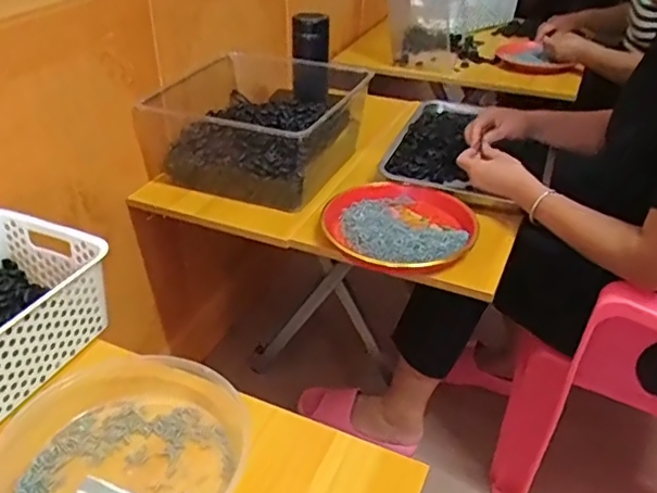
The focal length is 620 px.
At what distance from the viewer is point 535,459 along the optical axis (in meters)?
1.064

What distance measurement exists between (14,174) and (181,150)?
27.8 cm

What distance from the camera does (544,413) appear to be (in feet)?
3.370

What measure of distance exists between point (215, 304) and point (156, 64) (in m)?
0.527

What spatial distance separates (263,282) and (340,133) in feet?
1.223

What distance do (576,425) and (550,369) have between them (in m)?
0.288

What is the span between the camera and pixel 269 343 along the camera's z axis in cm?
135.2

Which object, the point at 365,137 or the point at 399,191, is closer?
the point at 399,191

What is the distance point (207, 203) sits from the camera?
1.005m

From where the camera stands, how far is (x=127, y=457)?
593 mm

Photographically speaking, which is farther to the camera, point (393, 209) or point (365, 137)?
point (365, 137)

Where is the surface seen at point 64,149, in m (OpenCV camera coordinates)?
(-0.374, -0.138, 0.867)

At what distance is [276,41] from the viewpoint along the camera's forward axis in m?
1.377

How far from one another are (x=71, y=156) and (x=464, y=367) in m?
0.856

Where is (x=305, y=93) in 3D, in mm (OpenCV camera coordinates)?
(-46, -306, 1242)

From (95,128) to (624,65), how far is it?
124.7cm

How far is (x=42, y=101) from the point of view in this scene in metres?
0.810

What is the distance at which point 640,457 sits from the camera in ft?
3.884

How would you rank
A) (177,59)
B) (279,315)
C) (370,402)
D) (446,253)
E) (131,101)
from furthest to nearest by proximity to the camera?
(279,315) → (370,402) → (177,59) → (131,101) → (446,253)

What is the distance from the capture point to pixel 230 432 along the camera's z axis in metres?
0.618

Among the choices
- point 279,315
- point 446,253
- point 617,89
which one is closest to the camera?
point 446,253

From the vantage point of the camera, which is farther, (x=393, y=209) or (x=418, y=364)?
(x=418, y=364)

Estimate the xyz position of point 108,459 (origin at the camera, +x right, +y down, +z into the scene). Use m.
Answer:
(-0.212, 0.205, 0.589)
